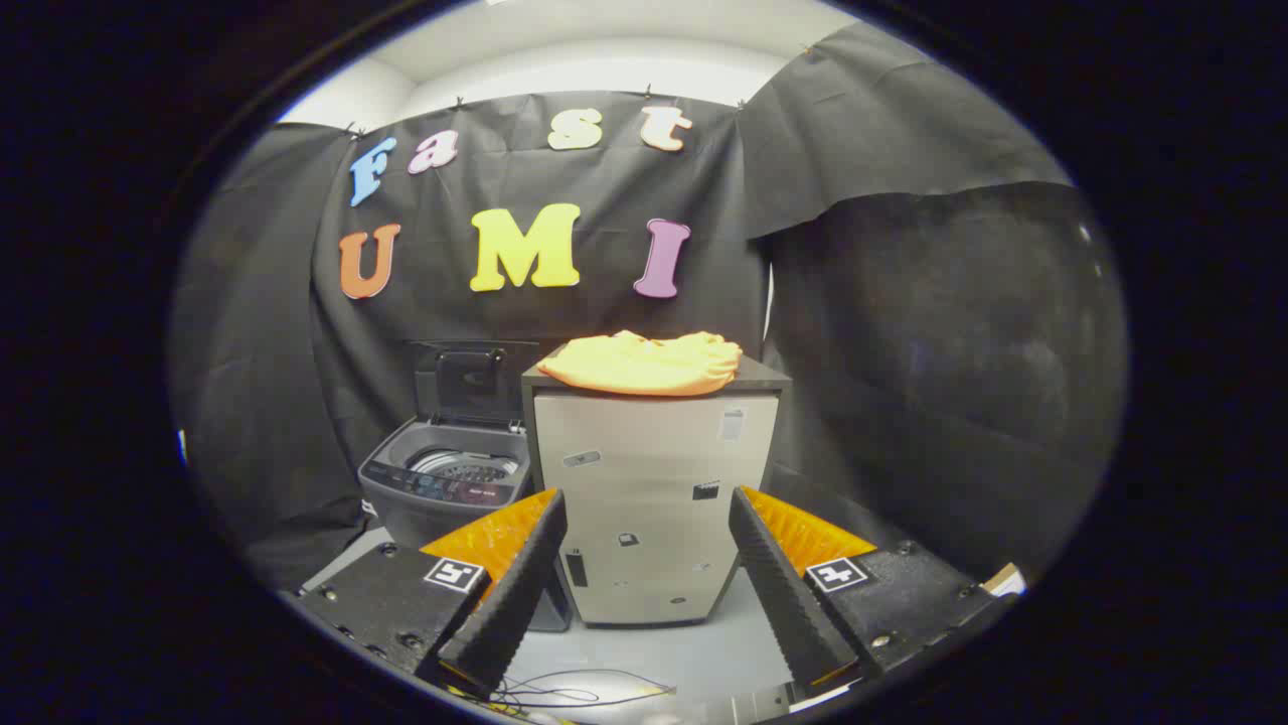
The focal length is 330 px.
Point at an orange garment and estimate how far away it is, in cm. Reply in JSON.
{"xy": [624, 364], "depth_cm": 46.1}
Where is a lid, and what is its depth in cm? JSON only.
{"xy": [467, 369], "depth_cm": 68.0}
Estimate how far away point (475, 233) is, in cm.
86.0
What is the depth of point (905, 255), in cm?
45.7
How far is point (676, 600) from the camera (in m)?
0.509
